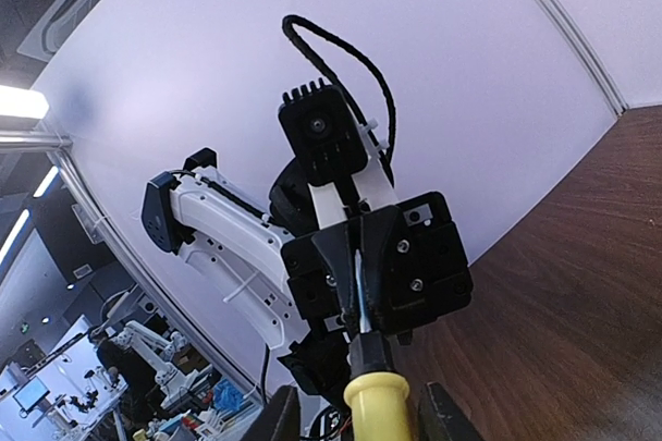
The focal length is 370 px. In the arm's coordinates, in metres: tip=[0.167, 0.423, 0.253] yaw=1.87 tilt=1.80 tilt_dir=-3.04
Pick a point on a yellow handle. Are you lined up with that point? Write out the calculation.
Yellow handle: at (381, 425)
Going straight down, the gripper lands at: (359, 402)
Error right in the image ≈ 0.005 m
Error up in the image ≈ -0.012 m
Image right, in the arm's axes = (cos(yaw), sin(yaw)) = (cos(1.87), sin(1.87)) = (-0.295, 0.956)
Image up, in the arm's axes = (-sin(yaw), cos(yaw)) = (-0.956, -0.295)
Move = error right × image right + error up × image up = 0.005 × (-0.295, 0.956) + (-0.012) × (-0.956, -0.295) = (0.010, 0.008) m
Goal = tip + move = (0.167, 0.423) + (0.010, 0.008) = (0.177, 0.431) m
Length of the move = √(0.010² + 0.008²) = 0.013 m
Lined up (within 0.02 m)? 0.013 < 0.02, so yes
